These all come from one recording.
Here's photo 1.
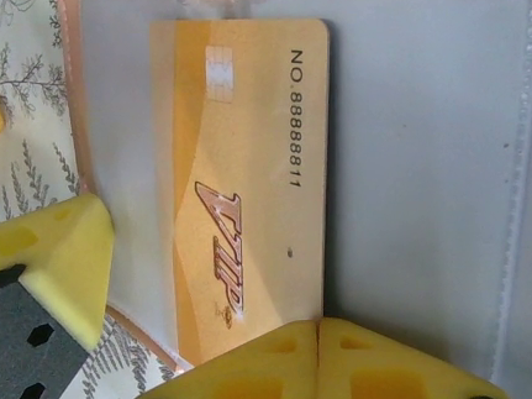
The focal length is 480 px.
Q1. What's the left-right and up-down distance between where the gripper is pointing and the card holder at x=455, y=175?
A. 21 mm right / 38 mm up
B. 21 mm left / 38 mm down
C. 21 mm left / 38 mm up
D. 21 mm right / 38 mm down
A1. A. 21 mm right / 38 mm up

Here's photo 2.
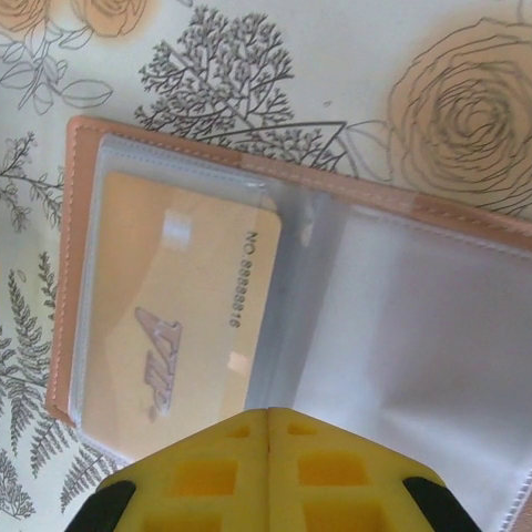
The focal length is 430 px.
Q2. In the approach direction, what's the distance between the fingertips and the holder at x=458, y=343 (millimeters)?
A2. 12 mm

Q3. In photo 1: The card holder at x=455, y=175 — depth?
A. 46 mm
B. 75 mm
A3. B. 75 mm

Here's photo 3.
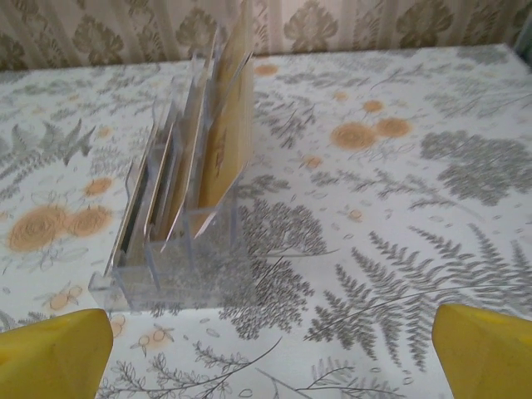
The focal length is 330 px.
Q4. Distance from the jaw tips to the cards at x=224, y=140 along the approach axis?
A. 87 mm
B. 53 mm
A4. A. 87 mm

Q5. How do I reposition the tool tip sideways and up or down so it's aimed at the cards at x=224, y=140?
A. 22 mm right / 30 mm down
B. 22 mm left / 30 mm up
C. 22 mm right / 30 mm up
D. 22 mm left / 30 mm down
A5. B. 22 mm left / 30 mm up

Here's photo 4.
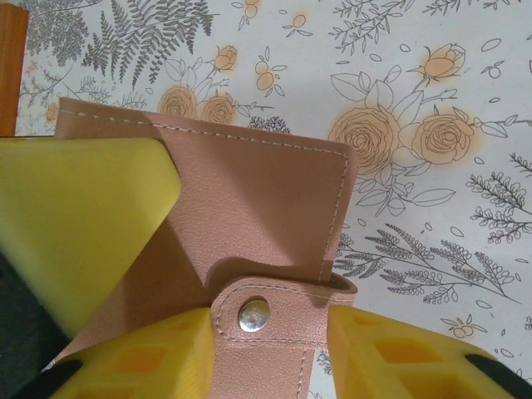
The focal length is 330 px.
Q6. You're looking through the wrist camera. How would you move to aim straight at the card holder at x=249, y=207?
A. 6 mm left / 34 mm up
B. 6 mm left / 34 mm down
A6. A. 6 mm left / 34 mm up

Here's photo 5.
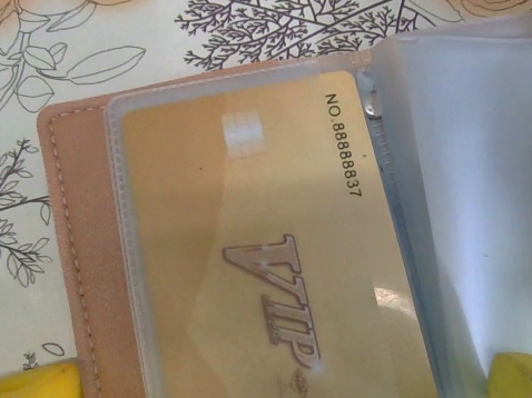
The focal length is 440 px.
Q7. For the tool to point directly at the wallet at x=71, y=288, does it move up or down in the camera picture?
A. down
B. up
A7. B. up

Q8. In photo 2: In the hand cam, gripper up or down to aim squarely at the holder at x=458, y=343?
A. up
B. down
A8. A. up

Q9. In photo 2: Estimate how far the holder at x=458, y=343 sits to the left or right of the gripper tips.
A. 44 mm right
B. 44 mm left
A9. A. 44 mm right

